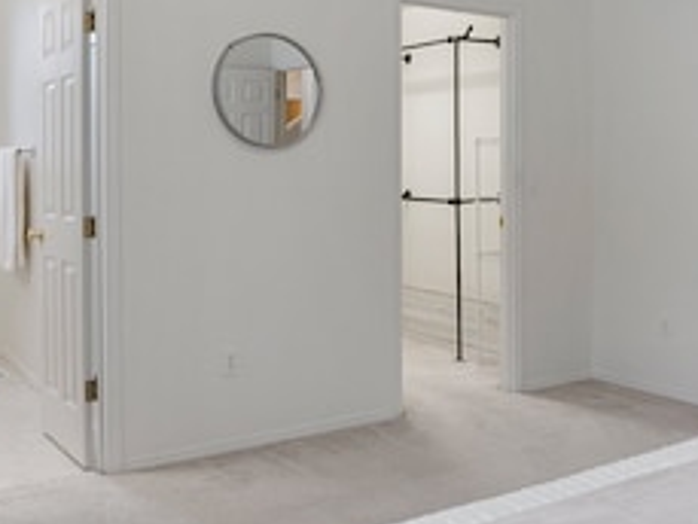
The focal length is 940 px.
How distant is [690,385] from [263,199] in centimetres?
233

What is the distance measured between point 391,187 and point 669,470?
2.64 metres

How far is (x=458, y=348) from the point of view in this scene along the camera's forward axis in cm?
603

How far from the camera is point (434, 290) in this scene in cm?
659

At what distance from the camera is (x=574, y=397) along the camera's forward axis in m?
4.86

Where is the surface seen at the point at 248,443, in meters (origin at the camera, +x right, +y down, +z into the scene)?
(-0.40, 0.76, 4.25)

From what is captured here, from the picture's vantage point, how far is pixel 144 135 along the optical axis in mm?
3925

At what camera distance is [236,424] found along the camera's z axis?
423 cm

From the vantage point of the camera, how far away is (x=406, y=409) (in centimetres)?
476

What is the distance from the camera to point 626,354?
504cm

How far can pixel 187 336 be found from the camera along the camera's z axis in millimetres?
4082

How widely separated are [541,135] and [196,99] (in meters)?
1.90

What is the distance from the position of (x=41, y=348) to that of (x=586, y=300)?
2.82 meters

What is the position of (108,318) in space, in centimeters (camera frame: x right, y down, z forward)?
(-91, 20, 391)

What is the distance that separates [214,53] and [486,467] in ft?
6.71

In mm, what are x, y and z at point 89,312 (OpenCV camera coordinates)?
(-995, 183, 3988)

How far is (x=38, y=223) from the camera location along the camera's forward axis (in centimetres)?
490

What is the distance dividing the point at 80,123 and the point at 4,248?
1.95 metres
